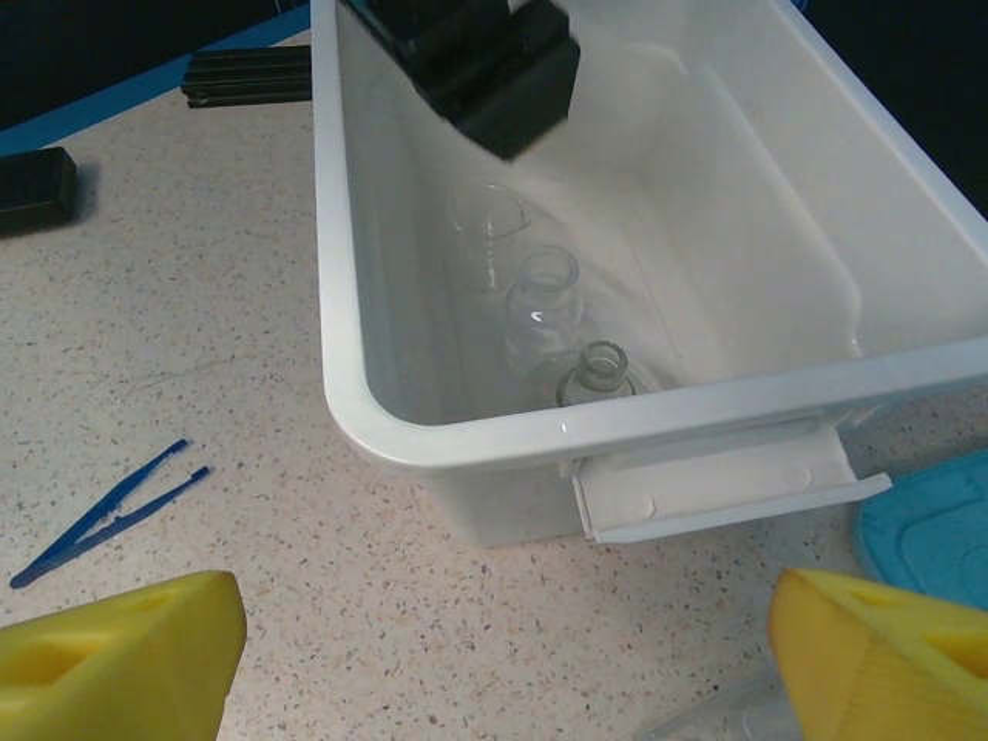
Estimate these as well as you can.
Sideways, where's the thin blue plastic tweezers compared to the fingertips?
Looks like 21.9 cm left.
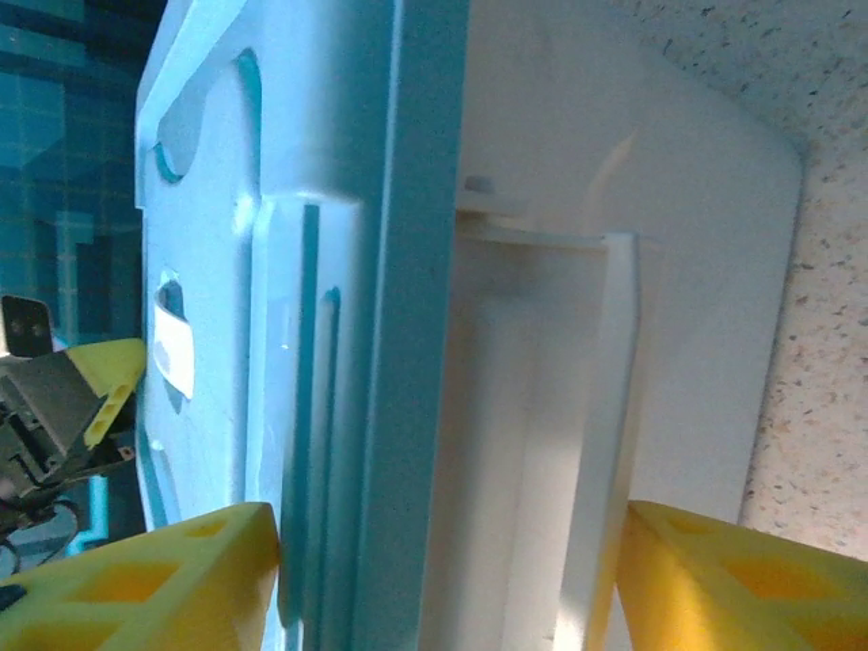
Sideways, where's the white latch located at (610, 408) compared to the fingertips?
Looks like 2.5 cm right.
